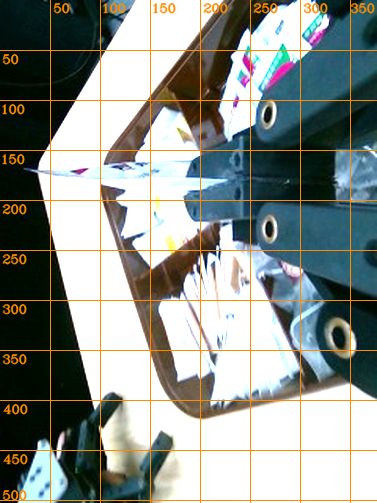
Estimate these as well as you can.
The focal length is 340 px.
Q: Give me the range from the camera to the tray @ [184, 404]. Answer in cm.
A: 28.1 cm.
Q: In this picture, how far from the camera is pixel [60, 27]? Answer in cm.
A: Its depth is about 133.0 cm.
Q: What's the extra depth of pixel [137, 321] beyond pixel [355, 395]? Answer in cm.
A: Estimated 17.0 cm.
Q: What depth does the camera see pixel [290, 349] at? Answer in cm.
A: Looks like 22.2 cm.
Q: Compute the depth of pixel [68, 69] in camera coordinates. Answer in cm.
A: About 145.6 cm.
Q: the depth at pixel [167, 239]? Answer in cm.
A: Depth: 31.1 cm.
